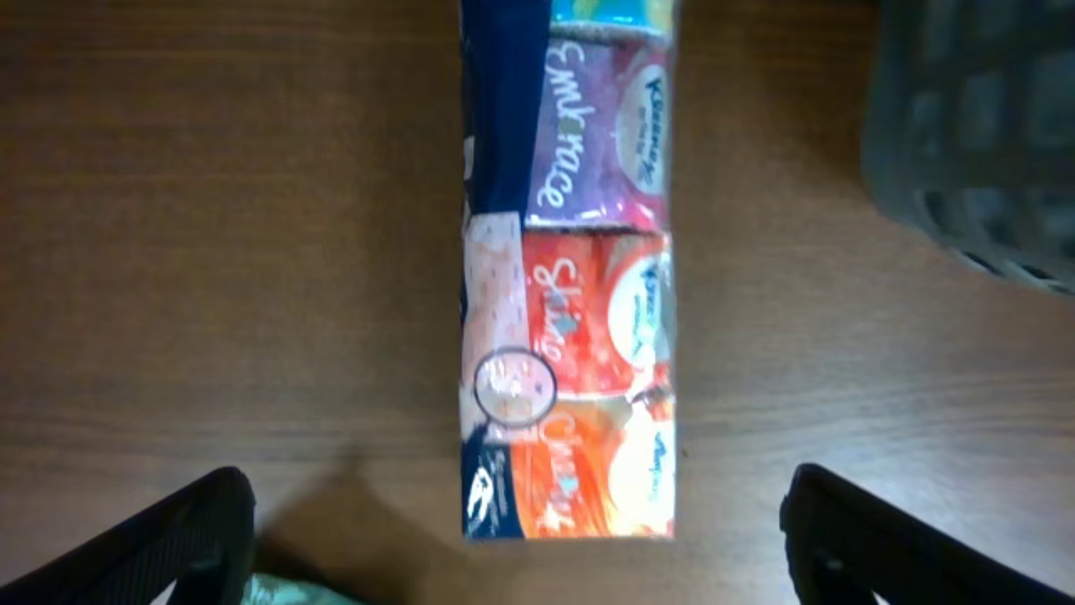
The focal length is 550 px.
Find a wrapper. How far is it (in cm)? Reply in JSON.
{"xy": [568, 284], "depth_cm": 16.5}
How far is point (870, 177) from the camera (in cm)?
21.5
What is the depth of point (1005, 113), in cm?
14.1
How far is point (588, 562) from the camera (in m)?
0.248
